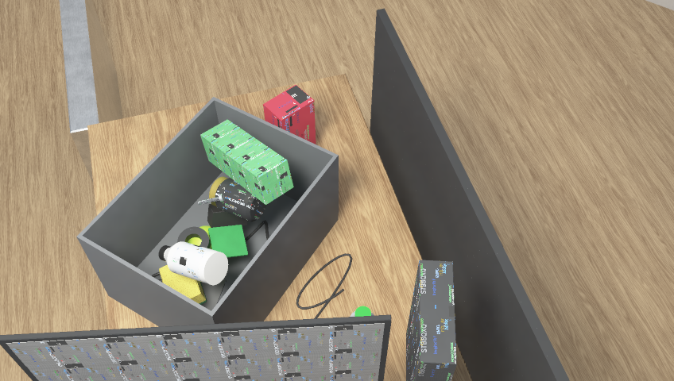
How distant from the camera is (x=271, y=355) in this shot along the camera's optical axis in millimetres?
1021

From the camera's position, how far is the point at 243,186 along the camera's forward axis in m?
1.378

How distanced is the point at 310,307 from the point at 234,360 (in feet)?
1.318

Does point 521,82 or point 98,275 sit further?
point 521,82

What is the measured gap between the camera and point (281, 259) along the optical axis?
1.347 m

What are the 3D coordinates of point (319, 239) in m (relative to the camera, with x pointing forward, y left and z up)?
(1.493, 0.037, -0.102)

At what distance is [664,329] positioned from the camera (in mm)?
2387

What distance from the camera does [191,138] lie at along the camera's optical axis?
145.0 centimetres

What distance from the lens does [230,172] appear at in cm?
139.9

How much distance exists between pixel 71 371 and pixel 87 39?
5.542 ft

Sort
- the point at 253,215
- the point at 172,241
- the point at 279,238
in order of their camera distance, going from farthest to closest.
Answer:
the point at 172,241 > the point at 253,215 > the point at 279,238

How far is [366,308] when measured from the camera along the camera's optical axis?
4.283ft

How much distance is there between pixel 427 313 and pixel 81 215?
6.243 ft

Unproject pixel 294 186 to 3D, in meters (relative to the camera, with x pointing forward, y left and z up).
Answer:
(1.536, 0.091, 0.009)

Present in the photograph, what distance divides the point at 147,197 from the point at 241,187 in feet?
0.614

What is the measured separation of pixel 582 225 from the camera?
8.650 feet

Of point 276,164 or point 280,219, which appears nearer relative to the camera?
point 276,164

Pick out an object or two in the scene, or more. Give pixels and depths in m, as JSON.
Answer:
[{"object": "box", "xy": [247, 161], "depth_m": 1.332}, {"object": "bottle", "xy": [195, 262], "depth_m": 1.293}]
